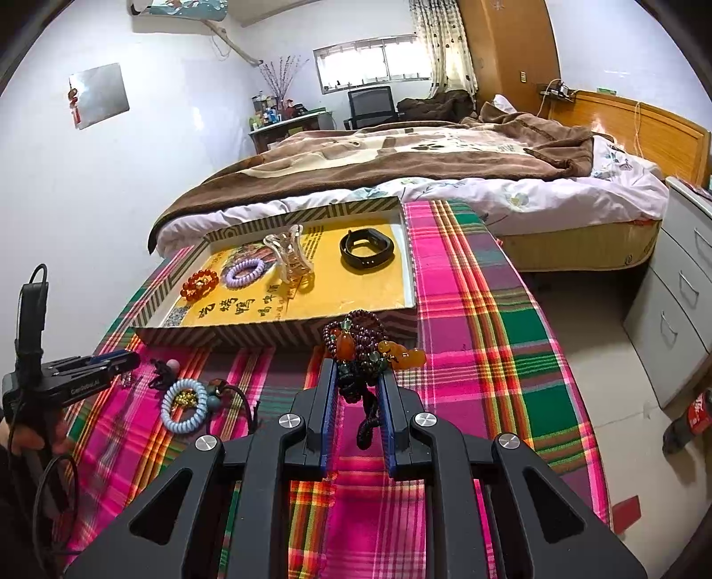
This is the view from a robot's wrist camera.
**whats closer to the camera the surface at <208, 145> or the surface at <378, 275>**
The surface at <378, 275>

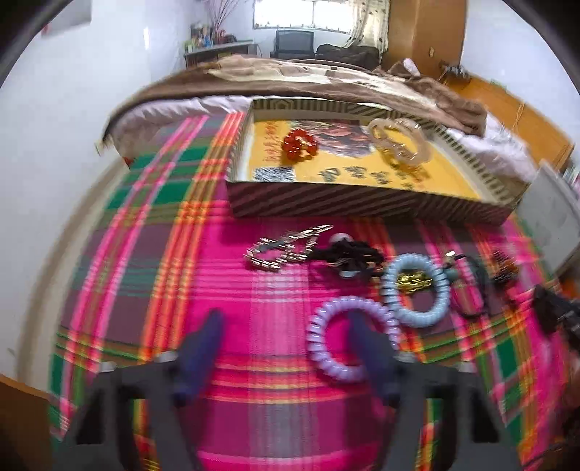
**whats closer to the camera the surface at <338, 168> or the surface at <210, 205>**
The surface at <210, 205>

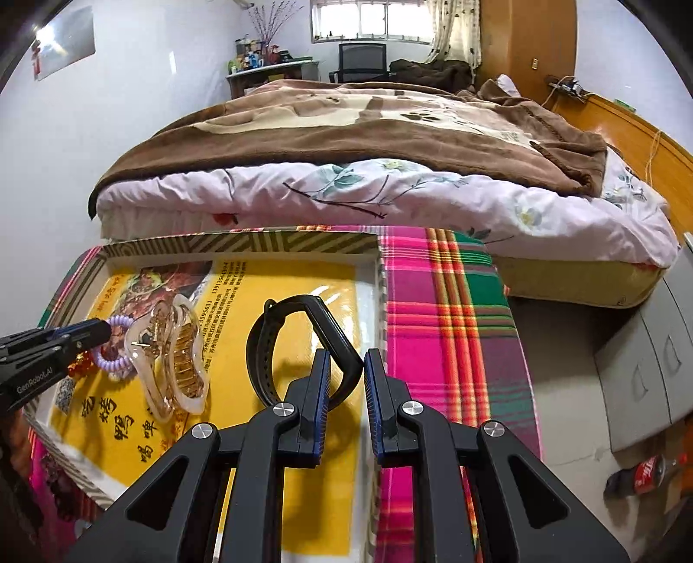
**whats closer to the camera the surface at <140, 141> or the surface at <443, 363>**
The surface at <443, 363>

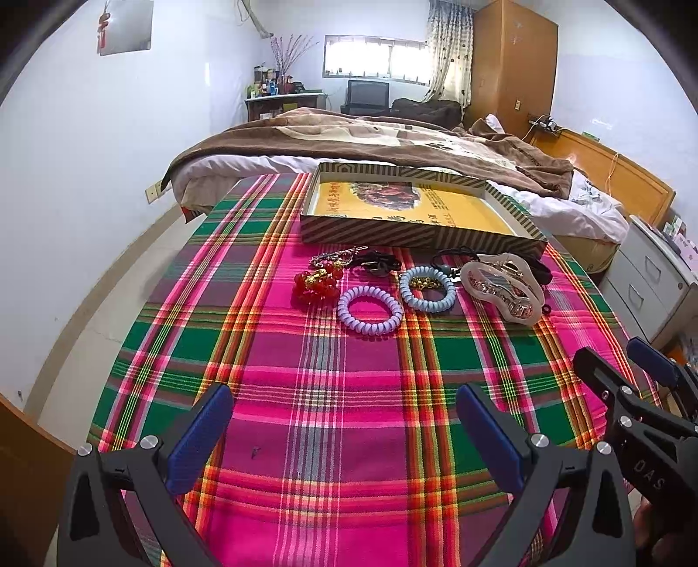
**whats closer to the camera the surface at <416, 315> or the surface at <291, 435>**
The surface at <291, 435>

